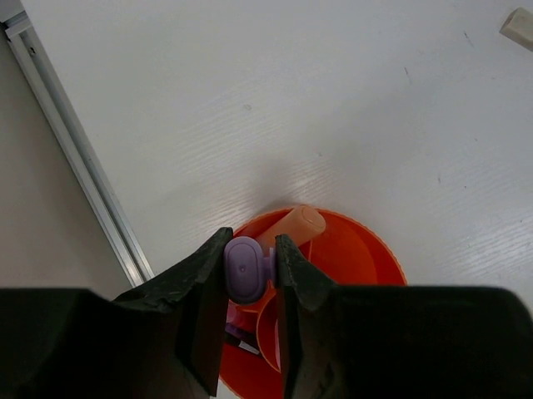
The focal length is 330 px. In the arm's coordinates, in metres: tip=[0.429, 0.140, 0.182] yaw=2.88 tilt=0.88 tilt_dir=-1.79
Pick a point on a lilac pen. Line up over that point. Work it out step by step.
Lilac pen: pixel (247, 269)
Where the gripper would land: (253, 238)
Gap right in the image: about 0.000 m
Gap up in the image: about -0.008 m
Image right, in the arm's axes = (cos(yaw), sin(yaw)) = (cos(2.88), sin(2.88)) = (-0.966, 0.259)
Image up, in the arm's axes = (-sin(yaw), cos(yaw)) = (-0.259, -0.966)
Move = gap right * image right + gap up * image up = 0.000 * (-0.966, 0.259) + (-0.008) * (-0.259, -0.966) = (0.002, 0.008) m
Goal = tip + move = (0.429, 0.140) + (0.002, 0.008) = (0.431, 0.148) m
Length of the move = sqrt(0.002^2 + 0.008^2) = 0.008 m
Lined up to begin with (within 0.02 m)? 0.008 < 0.02, so yes
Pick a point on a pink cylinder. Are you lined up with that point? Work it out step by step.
Pink cylinder: pixel (291, 227)
Where the gripper would land: (253, 238)
Gap right in the image: about 0.018 m
Gap up in the image: about 0.002 m
Image right, in the arm's axes = (cos(yaw), sin(yaw)) = (cos(2.88), sin(2.88)) = (-0.966, 0.259)
Image up, in the arm's axes = (-sin(yaw), cos(yaw)) = (-0.259, -0.966)
Move = gap right * image right + gap up * image up = 0.018 * (-0.966, 0.259) + 0.002 * (-0.259, -0.966) = (-0.018, 0.003) m
Goal = tip + move = (0.429, 0.140) + (-0.018, 0.003) = (0.411, 0.143) m
Length of the move = sqrt((-0.018)^2 + 0.003^2) = 0.018 m
Lined up (within 0.02 m)? 0.018 < 0.02, so yes
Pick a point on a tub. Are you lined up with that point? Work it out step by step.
Tub: pixel (366, 250)
Where the gripper would land: (253, 238)
Gap right in the image: about 0.077 m
Gap up in the image: about -0.020 m
Image right, in the arm's axes = (cos(yaw), sin(yaw)) = (cos(2.88), sin(2.88)) = (-0.966, 0.259)
Image up, in the arm's axes = (-sin(yaw), cos(yaw)) = (-0.259, -0.966)
Move = gap right * image right + gap up * image up = 0.077 * (-0.966, 0.259) + (-0.020) * (-0.259, -0.966) = (-0.069, 0.039) m
Goal = tip + move = (0.429, 0.140) + (-0.069, 0.039) = (0.360, 0.179) m
Length of the move = sqrt((-0.069)^2 + 0.039^2) = 0.079 m
Lined up (within 0.02 m)? 0.079 >= 0.02, so no
